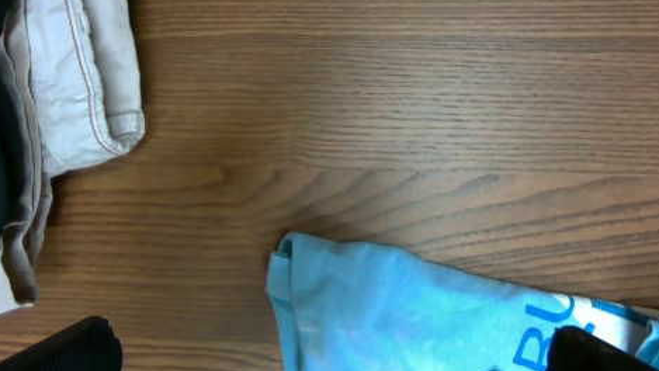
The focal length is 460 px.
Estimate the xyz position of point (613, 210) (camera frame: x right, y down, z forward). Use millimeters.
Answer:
(191, 17, 304)

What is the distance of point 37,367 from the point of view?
7.1 cm

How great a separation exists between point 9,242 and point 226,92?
0.501 ft

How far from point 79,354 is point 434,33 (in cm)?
27.8

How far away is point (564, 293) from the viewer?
1.017 ft

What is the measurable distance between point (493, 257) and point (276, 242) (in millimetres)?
149

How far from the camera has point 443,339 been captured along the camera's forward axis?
29.1cm

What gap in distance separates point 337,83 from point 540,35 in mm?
137

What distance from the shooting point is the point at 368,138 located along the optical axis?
306 mm

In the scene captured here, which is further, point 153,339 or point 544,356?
point 153,339

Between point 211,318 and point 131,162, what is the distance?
12.1cm

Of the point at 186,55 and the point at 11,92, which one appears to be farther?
the point at 186,55

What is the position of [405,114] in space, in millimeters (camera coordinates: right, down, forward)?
(51, -47, 304)

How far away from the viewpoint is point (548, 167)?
304 millimetres

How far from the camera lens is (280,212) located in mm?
312

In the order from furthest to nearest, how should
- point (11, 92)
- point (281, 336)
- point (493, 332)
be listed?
point (281, 336)
point (493, 332)
point (11, 92)

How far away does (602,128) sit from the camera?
0.30m

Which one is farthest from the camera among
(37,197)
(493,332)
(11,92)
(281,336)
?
(281,336)

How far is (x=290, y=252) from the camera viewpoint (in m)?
0.31

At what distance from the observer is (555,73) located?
11.76 inches

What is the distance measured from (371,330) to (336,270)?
0.144 feet

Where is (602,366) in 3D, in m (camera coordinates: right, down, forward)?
(0.047, 0.031, 0.078)

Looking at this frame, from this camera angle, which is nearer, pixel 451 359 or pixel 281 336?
pixel 451 359
